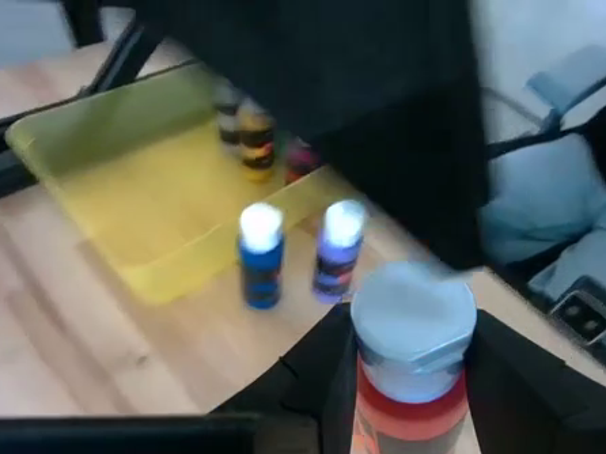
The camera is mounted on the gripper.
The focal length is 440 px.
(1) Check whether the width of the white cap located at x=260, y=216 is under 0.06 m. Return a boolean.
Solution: true
